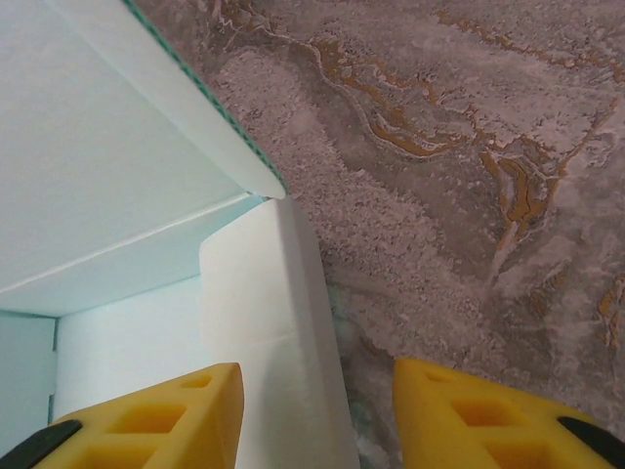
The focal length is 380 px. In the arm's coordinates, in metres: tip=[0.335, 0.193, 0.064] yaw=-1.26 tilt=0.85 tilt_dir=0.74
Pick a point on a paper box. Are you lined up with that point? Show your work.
Paper box: pixel (135, 186)
Spot straight below the gripper: (319, 379)
Error right in the image ≈ -0.038 m
Error up in the image ≈ 0.048 m
Image right, in the arm's axes = (cos(yaw), sin(yaw)) = (cos(-1.26), sin(-1.26)) = (0.306, -0.952)
Image up, in the arm's axes = (-sin(yaw), cos(yaw)) = (0.952, 0.306)
Move = error right × image right + error up × image up = -0.038 × (0.306, -0.952) + 0.048 × (0.952, 0.306) = (0.034, 0.051) m
New position = tip + move = (0.335, 0.193) + (0.034, 0.051) = (0.369, 0.244) m
Distance to move = √(0.034² + 0.051²) = 0.061 m
Lined up (within 0.02 m)? 0.061 ≥ 0.02, so no
